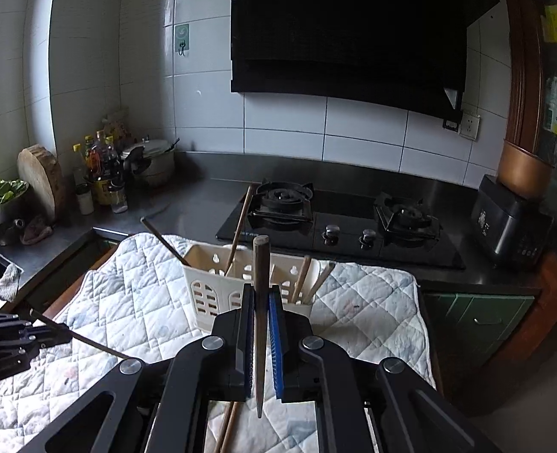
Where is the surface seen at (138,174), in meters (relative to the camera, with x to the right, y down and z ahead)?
(-0.537, -0.203, 0.899)

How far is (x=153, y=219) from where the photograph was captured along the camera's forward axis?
31.38 inches

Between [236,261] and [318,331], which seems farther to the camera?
[318,331]

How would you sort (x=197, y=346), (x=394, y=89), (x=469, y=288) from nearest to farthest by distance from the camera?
(x=197, y=346) < (x=469, y=288) < (x=394, y=89)

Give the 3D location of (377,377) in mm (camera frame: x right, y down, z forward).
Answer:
(31, 45, 66)

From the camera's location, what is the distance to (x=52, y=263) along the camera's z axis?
1.829 feet

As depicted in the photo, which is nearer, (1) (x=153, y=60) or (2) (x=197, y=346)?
(2) (x=197, y=346)

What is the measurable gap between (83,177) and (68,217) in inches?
6.73

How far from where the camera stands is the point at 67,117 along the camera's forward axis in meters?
0.740

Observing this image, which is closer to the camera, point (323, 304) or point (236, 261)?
point (236, 261)

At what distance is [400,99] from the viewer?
80.7 centimetres

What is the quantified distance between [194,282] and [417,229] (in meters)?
0.717

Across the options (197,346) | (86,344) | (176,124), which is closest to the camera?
(197,346)

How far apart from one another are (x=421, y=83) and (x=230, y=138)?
32.03 inches

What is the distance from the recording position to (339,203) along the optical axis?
96.4cm

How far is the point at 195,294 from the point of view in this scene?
0.377 m

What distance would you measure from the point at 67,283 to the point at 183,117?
32.78 inches

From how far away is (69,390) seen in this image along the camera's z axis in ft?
0.838

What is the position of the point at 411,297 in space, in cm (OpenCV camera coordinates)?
(29.2, 15.1, 50.7)

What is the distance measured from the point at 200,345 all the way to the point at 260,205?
2.591ft

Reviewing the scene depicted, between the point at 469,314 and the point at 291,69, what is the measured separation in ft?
3.324

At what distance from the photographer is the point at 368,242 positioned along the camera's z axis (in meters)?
0.723

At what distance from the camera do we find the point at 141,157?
35.03 inches
